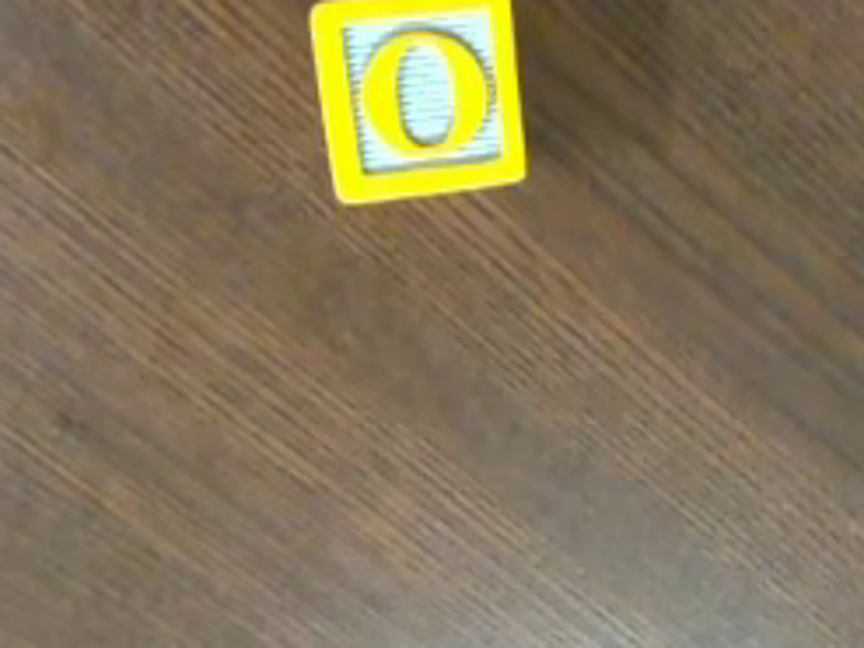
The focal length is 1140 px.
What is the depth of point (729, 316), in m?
0.23
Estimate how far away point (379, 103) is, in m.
0.17
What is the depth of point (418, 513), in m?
0.23
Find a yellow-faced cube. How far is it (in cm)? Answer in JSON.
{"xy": [411, 47], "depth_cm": 17.3}
